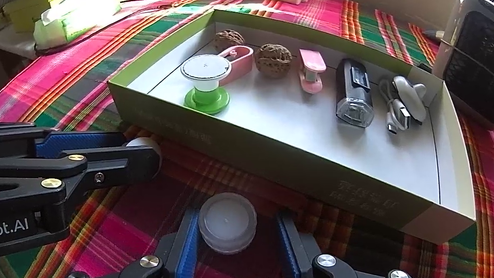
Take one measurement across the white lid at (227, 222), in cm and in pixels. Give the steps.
Physical size: about 2.9 cm
Endpoints: (227, 192), (227, 253)
Size in the image = 253 - 192 = 61 px
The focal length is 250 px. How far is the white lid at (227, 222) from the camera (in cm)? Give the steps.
Depth = focal length * physical size / size in the image = 250 * 2.9 / 61 = 11.9 cm
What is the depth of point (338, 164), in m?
0.105
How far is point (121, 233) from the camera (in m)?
0.122
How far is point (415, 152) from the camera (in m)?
0.155
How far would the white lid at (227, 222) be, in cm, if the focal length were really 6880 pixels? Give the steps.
Depth = focal length * physical size / size in the image = 6880 * 2.9 / 61 = 327.1 cm
